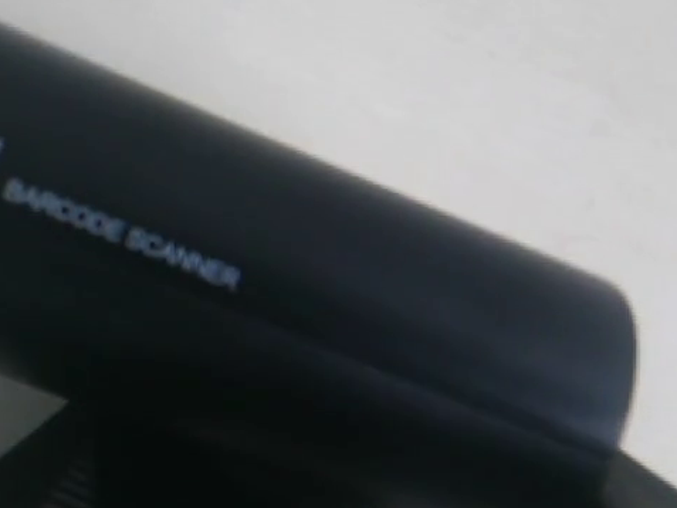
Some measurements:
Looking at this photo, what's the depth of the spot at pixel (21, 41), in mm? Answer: 81 millimeters
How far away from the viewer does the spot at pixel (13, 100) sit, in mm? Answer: 74 millimeters
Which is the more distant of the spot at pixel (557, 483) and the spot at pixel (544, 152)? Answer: the spot at pixel (544, 152)
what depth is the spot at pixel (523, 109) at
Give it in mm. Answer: 178 millimeters
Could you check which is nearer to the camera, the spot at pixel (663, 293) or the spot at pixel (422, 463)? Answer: the spot at pixel (422, 463)
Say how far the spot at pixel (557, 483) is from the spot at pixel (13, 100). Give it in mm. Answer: 74 millimeters
